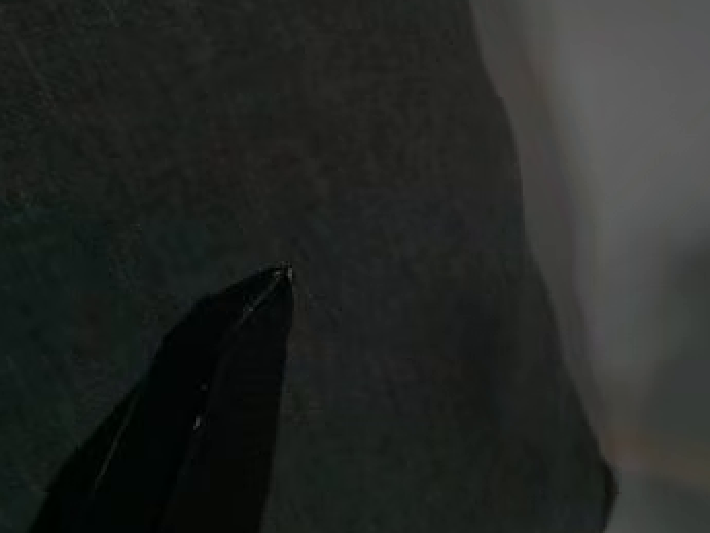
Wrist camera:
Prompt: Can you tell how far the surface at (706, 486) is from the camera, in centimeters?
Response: 34.5 cm.

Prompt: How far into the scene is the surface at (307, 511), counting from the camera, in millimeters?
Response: 194 mm.

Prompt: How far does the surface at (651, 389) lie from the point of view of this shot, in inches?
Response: 14.8 in.

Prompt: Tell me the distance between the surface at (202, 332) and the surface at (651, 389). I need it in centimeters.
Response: 32.4 cm.

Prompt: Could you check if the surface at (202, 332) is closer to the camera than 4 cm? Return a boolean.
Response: False

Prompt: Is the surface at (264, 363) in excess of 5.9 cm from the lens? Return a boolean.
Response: True

